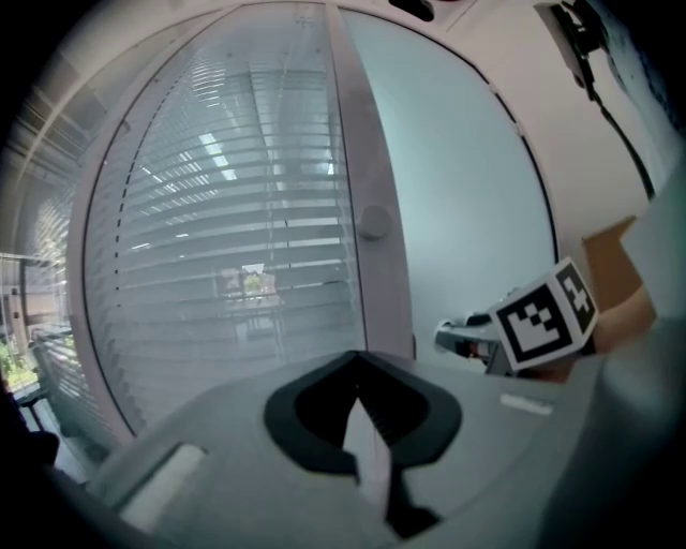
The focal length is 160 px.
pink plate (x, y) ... not in this picture
the small round knob range from camera ... 13.8 centimeters
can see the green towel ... false
